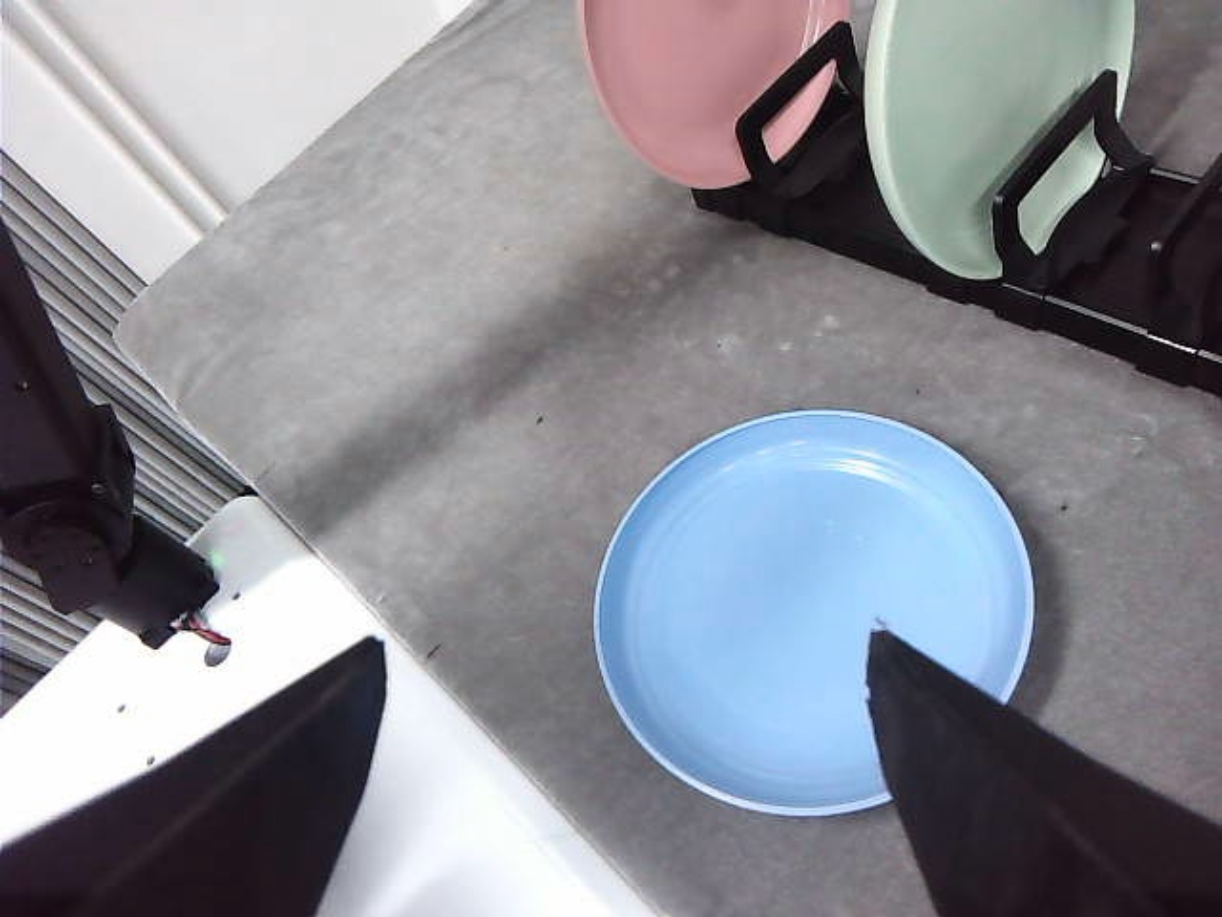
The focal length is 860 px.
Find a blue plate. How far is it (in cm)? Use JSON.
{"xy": [812, 612], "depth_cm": 41.0}
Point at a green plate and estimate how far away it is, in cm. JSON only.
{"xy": [984, 115], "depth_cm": 44.0}
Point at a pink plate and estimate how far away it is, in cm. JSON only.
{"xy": [697, 65], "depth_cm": 53.0}
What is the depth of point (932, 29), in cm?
39.0
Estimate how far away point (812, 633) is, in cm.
40.5
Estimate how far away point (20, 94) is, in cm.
122.4
